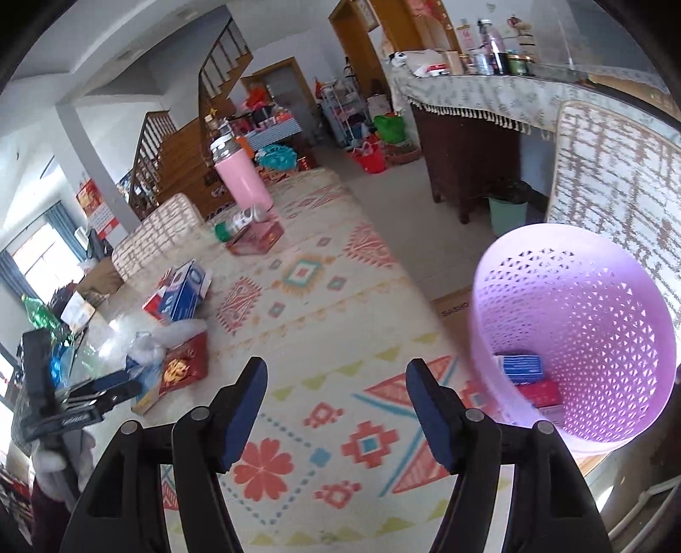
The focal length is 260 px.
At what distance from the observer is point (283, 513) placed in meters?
0.130

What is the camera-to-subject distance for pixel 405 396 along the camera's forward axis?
166 millimetres

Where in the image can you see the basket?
(596,298)

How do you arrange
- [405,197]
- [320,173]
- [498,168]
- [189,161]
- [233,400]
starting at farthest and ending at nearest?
[189,161] → [405,197] → [498,168] → [320,173] → [233,400]

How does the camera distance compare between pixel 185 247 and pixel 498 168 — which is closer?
pixel 185 247

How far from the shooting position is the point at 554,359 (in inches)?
10.34

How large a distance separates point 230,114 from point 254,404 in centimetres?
356.5

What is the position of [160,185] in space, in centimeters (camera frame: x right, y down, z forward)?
(-279.8, -172.4, 320.8)

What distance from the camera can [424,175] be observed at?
2.047 metres

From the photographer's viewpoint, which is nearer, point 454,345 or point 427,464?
point 427,464

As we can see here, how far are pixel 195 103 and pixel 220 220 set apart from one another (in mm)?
4940

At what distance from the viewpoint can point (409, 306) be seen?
0.716 ft

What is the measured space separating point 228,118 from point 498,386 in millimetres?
3515

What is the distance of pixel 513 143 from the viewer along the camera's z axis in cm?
109.3

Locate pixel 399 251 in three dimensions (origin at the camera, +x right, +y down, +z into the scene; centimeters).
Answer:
(37.1, -24.7, 148.4)

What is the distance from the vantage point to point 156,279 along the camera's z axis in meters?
0.543

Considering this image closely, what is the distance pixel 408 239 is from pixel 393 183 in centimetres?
88.5

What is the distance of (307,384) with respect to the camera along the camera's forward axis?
202mm
